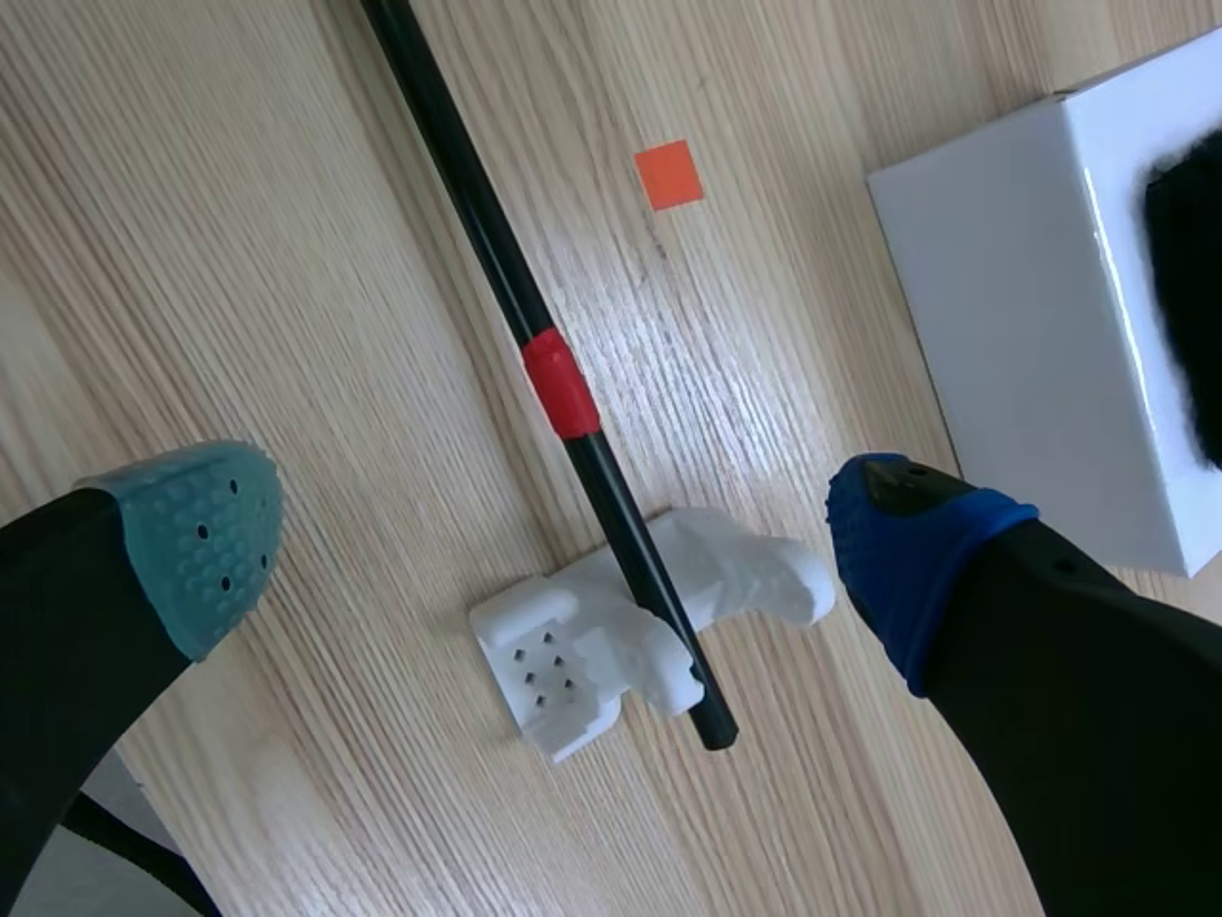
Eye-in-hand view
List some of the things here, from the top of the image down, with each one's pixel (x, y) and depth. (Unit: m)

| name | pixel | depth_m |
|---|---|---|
| black rod | [422, 63] | 0.188 |
| orange square | [669, 172] | 0.238 |
| white box | [1016, 243] | 0.229 |
| white plastic holder | [562, 650] | 0.212 |

